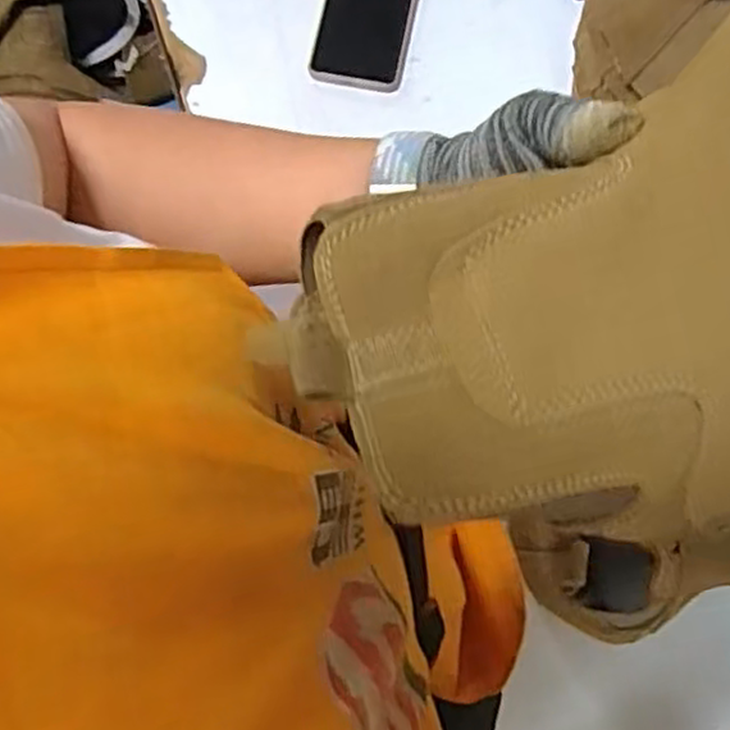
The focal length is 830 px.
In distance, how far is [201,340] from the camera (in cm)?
28.6

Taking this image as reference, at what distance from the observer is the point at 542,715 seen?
609 mm

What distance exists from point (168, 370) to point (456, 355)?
0.096 meters

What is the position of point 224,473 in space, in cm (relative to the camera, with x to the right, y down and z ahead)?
(-4.3, 3.3, 27.7)

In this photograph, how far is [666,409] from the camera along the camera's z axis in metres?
0.227

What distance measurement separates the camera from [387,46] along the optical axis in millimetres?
703

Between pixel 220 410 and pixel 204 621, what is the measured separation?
6.6 centimetres

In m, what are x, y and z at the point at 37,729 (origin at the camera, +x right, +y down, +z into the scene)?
(-0.070, 0.079, 0.200)

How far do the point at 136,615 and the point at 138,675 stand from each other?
0.59 inches

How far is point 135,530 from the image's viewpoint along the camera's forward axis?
0.793ft

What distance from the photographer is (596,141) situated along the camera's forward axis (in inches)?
9.97

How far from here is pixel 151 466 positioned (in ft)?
0.829

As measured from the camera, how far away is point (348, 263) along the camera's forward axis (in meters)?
0.240

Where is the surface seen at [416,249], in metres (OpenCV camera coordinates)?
(0.016, -0.034, 0.240)

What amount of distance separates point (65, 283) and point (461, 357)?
0.122 metres

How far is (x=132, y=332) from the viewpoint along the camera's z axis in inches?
10.46

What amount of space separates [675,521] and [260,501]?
13.6 centimetres

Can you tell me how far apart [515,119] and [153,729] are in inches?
8.91
